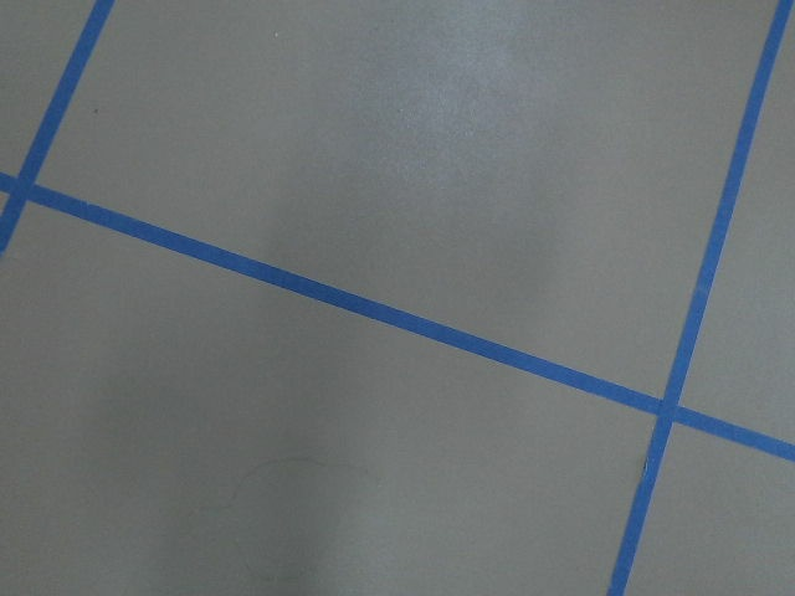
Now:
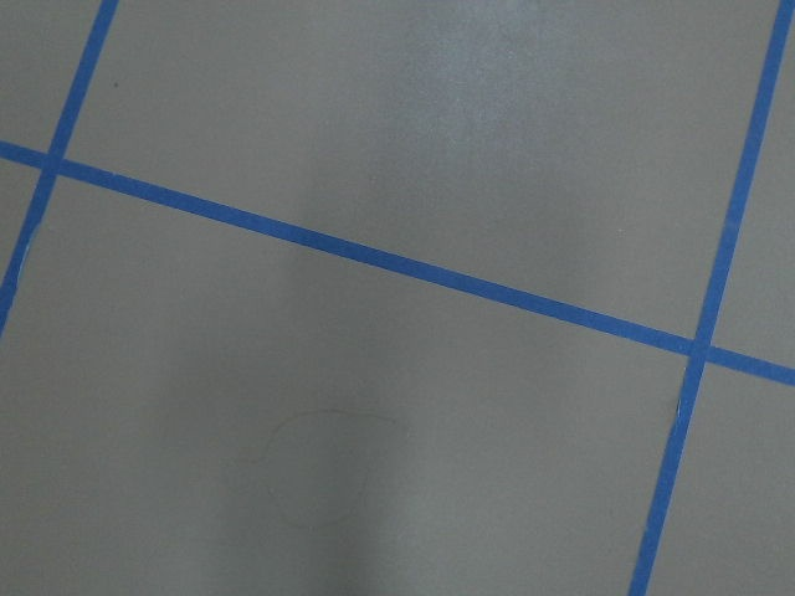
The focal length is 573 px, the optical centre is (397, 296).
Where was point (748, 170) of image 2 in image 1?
[719, 237]
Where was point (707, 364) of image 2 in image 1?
[674, 424]
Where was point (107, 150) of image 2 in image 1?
[82, 178]
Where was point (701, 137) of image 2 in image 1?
[676, 202]
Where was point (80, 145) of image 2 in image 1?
[53, 171]
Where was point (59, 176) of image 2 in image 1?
[28, 202]
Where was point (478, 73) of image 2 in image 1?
[466, 126]
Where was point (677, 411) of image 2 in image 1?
[644, 470]
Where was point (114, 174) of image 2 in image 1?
[88, 203]
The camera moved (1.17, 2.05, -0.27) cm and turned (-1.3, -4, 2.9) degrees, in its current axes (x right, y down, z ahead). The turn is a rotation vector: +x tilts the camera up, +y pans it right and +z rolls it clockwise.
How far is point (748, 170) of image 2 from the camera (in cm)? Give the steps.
Match in image 1: (719, 237)
Lens distortion: small
Corrected for the turn = (719, 237) rotated by (1.3, 4, -2.9) degrees = (771, 203)
Parallax in y = 203 - 170 = 33 px
Pixels from centre = 203 - 296 = -93 px
Depth = (focal length × move down - pixels from centre × move ahead) / parallax = (573 × 2.05 - (-93) × (-0.27)) / 33 = (1174.65 - 25.11) / 33 = 1149.54 / 33 = 34.8 cm
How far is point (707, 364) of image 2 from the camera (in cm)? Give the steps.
Match in image 1: (674, 424)
Lens distortion: small
Corrected for the turn = (674, 424) rotated by (1.3, 4, -2.9) degrees = (730, 399)
Parallax in y = 399 - 364 = 35 px
Pixels from centre = 399 - 296 = 103 px
Depth = (focal length × move down - pixels from centre × move ahead) / parallax = (573 × 2.05 - 103 × (-0.27)) / 35 = (1174.65 - (-27.81)) / 35 = 1202.46 / 35 = 34.4 cm
